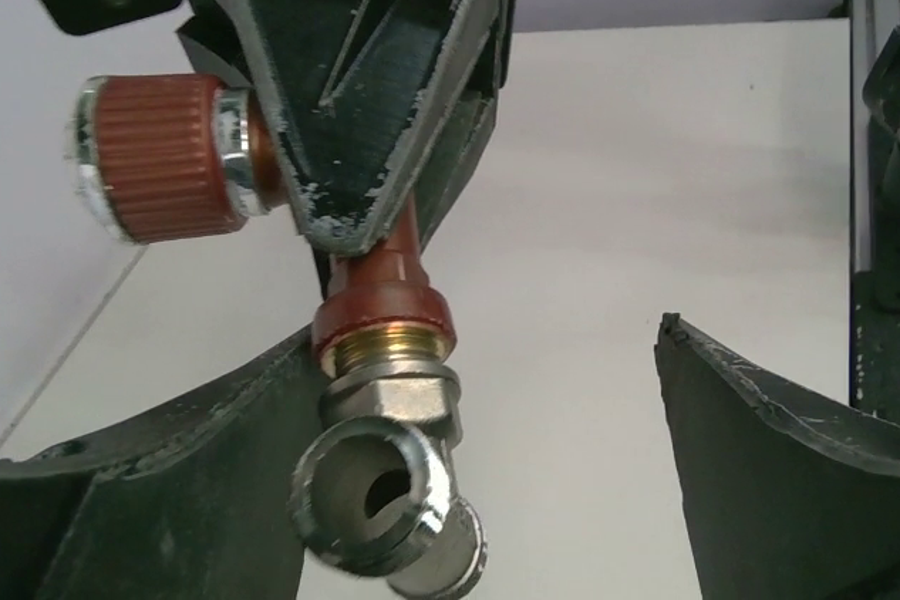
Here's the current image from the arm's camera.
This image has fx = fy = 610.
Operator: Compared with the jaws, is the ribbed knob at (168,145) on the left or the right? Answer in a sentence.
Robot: Relative to the end effector, the ribbed knob at (168,145) falls on the left.
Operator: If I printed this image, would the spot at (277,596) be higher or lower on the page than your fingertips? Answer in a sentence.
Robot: The spot at (277,596) is lower in the image.
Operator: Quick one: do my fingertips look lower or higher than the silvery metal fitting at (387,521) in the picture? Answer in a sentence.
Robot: In the picture, the fingertips appear higher than the silvery metal fitting at (387,521).
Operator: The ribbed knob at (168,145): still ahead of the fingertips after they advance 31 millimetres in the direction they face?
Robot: No
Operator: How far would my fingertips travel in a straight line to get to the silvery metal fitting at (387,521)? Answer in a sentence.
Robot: From the fingertips, the distance to the silvery metal fitting at (387,521) comes to 68 millimetres.
